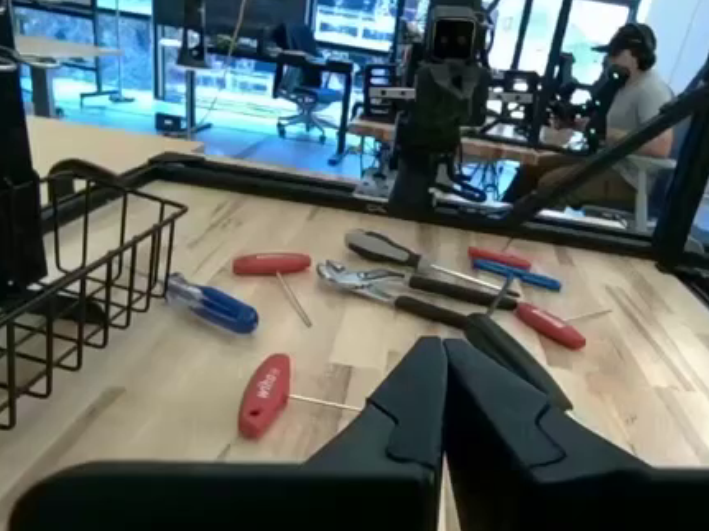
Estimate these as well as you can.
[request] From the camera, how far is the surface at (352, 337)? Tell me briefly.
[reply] That's 39.0 centimeters.
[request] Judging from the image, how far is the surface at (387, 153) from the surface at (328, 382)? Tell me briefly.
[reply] Looks like 48.6 centimeters.
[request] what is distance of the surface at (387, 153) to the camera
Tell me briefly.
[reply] Depth: 75.1 centimeters.
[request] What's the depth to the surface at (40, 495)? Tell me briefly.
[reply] Around 3.7 centimeters.
